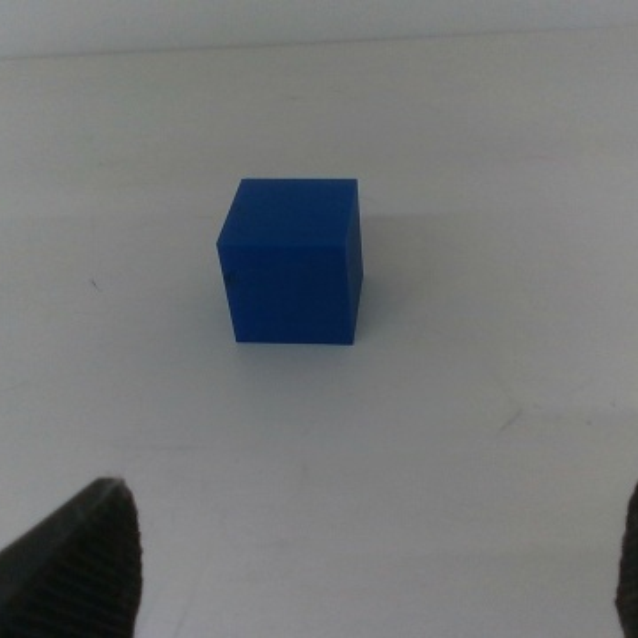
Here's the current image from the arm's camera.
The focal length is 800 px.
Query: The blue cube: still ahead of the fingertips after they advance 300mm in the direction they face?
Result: No.
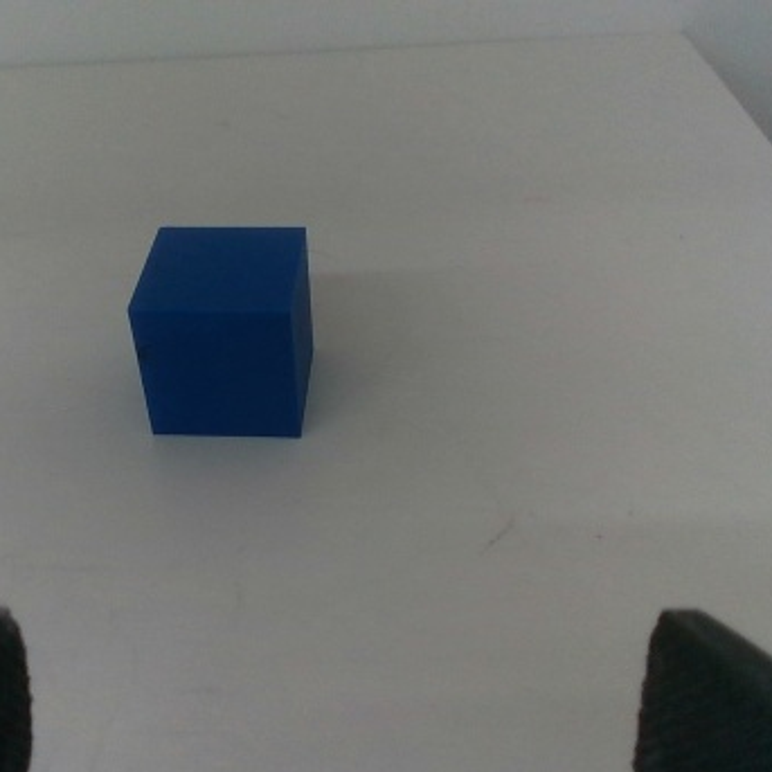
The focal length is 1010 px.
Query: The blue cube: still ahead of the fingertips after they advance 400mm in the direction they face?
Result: No.
